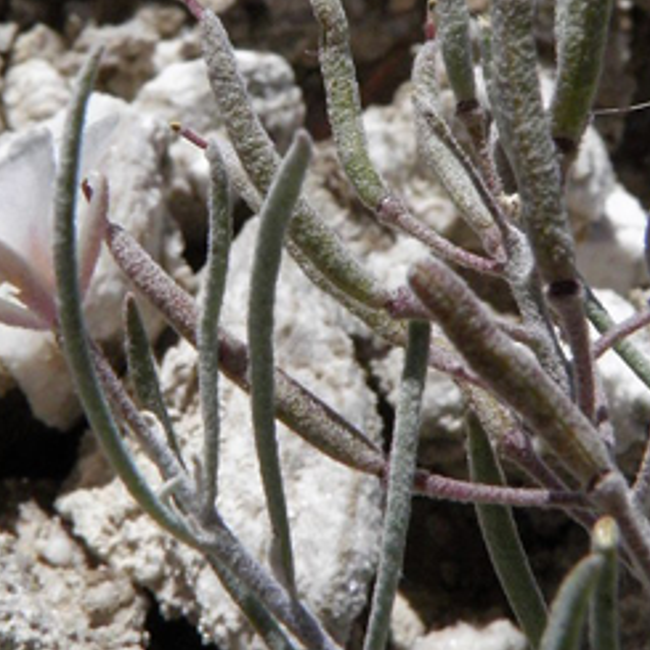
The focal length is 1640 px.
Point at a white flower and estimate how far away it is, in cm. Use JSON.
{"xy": [3, 229], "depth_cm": 8.2}
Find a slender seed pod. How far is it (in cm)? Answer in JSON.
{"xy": [521, 83], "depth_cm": 7.7}
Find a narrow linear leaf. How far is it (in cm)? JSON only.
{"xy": [263, 340], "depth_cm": 7.6}
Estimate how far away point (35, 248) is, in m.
0.08
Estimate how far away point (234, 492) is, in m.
0.11
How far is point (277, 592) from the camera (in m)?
0.08
